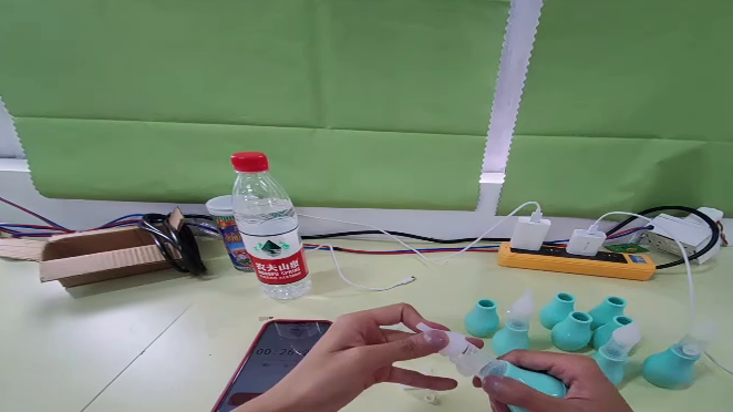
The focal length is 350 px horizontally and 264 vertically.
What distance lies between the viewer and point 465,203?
57.6 centimetres

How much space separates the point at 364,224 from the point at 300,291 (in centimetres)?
19.4

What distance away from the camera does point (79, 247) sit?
1.782 ft

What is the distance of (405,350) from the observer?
16.9 centimetres

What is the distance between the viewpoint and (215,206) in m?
0.49

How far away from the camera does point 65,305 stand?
0.46 metres

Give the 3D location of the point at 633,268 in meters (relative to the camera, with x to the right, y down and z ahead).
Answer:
(0.386, 0.111, 0.455)

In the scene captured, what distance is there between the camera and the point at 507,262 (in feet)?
1.66

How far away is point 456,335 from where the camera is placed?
184 mm

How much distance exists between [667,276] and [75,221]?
976 millimetres

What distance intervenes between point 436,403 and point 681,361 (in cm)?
22.6

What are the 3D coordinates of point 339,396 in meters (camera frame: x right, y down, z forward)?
(-0.015, 0.124, 0.154)

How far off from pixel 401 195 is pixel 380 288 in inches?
8.30

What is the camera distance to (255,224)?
0.40 m

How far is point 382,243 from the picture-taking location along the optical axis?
0.59m

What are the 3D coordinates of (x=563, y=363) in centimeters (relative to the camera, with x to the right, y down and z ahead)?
(11.3, 11.6, 16.8)

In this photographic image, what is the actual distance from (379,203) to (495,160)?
0.20 metres

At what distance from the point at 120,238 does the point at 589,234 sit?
699 mm
